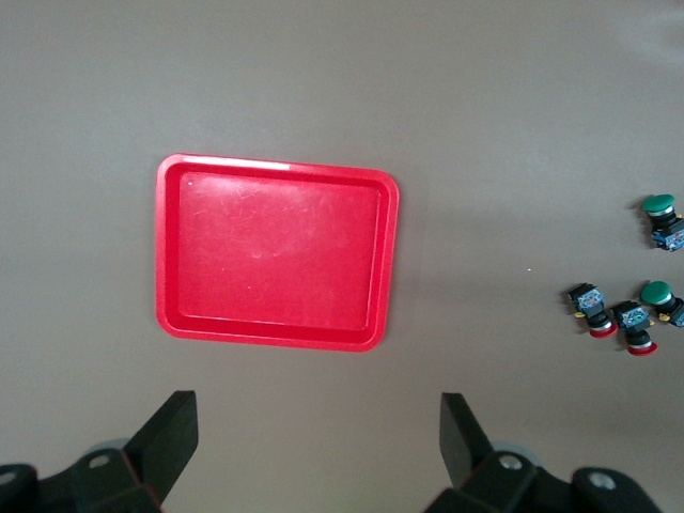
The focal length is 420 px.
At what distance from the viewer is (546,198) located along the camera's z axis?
60.3 centimetres

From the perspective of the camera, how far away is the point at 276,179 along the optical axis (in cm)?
58.6

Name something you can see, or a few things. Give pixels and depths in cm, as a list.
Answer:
- red tray [277, 253]: 61.0 cm

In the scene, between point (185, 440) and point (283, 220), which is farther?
point (283, 220)

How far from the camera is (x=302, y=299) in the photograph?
0.625 meters

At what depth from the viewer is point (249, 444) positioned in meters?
0.670

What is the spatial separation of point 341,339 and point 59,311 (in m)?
0.428

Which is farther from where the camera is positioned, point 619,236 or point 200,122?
point 619,236

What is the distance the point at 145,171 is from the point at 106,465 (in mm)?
558

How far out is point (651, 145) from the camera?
1.938ft

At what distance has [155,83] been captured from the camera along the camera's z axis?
561 millimetres

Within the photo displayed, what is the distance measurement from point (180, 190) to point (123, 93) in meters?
0.149

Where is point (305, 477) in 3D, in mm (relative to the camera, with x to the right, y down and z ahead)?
(-67, 359, 684)

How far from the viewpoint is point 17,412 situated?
0.650 m

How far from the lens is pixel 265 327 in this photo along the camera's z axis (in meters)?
0.623

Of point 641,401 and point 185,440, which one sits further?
point 641,401

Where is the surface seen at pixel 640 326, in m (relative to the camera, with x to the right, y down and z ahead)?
(0.441, 0.098, 0.613)

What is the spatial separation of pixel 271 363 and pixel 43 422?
0.381 m
